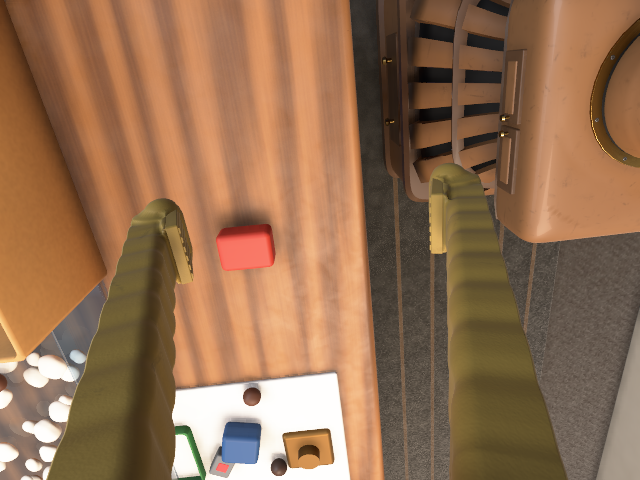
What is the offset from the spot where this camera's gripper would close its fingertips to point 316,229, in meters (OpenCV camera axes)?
(0.002, 0.001, 0.334)

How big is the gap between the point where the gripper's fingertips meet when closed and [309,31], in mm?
328

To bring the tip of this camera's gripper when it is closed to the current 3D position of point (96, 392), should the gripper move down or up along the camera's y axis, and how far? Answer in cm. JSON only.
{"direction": "down", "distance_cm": 5.2}

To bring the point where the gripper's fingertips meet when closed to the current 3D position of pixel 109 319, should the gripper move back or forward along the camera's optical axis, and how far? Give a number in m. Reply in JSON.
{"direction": "back", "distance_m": 0.110}

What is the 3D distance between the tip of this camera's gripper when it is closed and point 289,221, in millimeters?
330

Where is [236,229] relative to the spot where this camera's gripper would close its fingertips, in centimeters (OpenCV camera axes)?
(-10.9, 0.1, 31.2)

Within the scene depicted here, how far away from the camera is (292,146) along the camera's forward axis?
519mm

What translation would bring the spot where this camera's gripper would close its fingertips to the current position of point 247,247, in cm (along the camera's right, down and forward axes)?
(-9.1, 2.6, 29.9)

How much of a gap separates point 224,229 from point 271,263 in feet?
0.268

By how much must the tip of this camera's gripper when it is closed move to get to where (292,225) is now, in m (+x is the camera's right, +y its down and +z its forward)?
(-0.032, -0.005, 0.331)

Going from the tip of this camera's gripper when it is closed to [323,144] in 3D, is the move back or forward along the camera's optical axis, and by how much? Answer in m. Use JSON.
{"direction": "forward", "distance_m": 0.286}

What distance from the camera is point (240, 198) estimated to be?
0.546 metres

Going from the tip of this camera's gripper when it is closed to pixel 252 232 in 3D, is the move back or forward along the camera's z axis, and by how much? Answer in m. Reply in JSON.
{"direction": "forward", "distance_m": 0.297}

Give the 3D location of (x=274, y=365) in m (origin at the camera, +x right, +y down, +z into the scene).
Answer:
(-0.077, 0.213, 0.665)

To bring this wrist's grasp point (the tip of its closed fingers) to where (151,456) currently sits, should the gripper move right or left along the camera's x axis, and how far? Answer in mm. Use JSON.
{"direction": "left", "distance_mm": 27}

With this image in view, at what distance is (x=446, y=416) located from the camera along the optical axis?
1699 millimetres

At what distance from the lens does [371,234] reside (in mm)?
1344

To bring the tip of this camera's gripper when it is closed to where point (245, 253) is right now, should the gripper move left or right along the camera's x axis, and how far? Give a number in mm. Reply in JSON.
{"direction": "left", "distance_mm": 95}

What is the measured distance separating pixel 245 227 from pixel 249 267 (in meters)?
0.056

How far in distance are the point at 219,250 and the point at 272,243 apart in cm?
7.3
